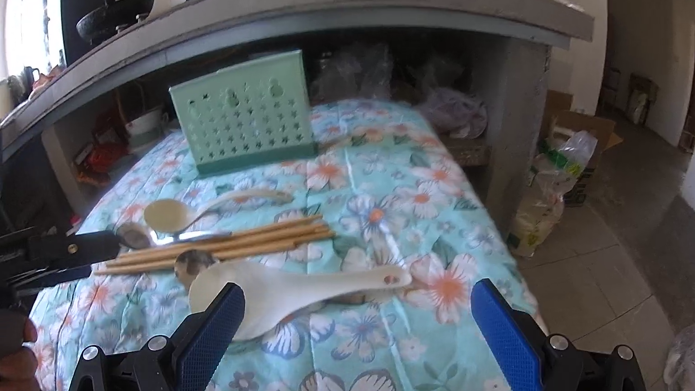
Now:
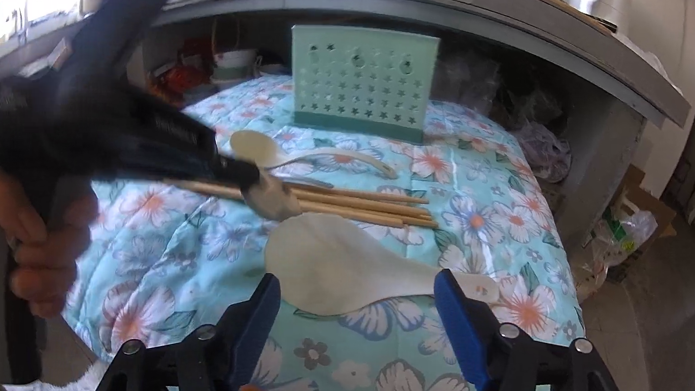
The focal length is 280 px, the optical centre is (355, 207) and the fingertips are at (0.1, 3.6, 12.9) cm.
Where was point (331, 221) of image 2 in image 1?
[234, 265]
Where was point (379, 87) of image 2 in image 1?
[259, 118]
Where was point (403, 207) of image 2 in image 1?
[299, 228]
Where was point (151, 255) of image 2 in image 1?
[112, 339]
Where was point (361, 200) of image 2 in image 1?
[259, 235]
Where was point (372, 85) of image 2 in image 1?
[251, 118]
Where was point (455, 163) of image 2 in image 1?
[350, 164]
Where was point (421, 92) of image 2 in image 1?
[298, 109]
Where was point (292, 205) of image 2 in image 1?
[202, 261]
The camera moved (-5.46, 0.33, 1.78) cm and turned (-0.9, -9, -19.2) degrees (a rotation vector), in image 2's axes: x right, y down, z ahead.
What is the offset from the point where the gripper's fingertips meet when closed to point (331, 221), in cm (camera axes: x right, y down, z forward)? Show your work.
In image 1: (234, 265)
Lens distortion: too large to triangulate
Estimated depth ≈ 19.9 cm
Right of the camera = (x - centre x) · depth / focal length = (331 - 355) · 19.9 / 280 = -1.7 cm
Down from the camera = (y - centre y) · depth / focal length = (221 - 207) · 19.9 / 280 = 1.0 cm
From the fingertips = (right, down, depth) - fingertips = (-1.7, 1.0, 19.9) - (0.1, 3.6, 12.9) = (-1.8, -2.6, 7.0) cm
Between the fingers? no
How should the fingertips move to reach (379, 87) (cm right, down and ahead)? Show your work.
In image 1: (259, 118)
Lens distortion: too large to triangulate
Estimated depth ≈ 32.0 cm
Right of the camera ≈ 3.0 cm
Down from the camera ≈ -14.7 cm
From the fingertips = (right, down, depth) - fingertips = (3.0, -14.7, 32.0) - (0.1, 3.6, 12.9) = (2.9, -18.3, 19.1) cm
Between the fingers? no
